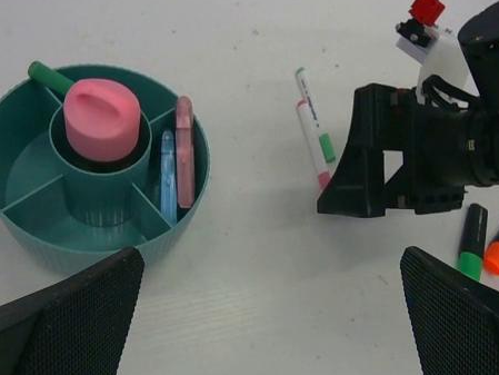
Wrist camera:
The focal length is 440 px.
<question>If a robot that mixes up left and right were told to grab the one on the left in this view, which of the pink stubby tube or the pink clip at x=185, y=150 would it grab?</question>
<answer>The pink clip.</answer>
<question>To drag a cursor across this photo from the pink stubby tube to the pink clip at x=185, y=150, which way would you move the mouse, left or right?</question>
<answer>Right.</answer>
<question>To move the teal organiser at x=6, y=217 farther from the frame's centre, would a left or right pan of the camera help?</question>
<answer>Right.</answer>
